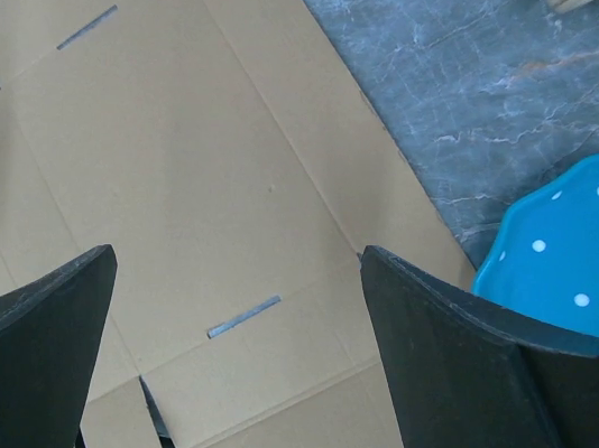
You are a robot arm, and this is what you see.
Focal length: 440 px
Query: Tell me the distance from the viewpoint to the blue dotted plate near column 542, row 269.
(A) 262 millimeters
(B) 534 millimeters
(C) 128 millimeters
(D) 63 millimeters
Result: A
Query: Measure the sideways offset of the blue dotted plate from the jaws.
(A) left: 183 millimeters
(B) right: 183 millimeters
Result: B
Query: How far across, left or right, is the cardboard near column 201, row 134 from the jaws?
(A) right: 27 millimeters
(B) left: 27 millimeters
Result: B
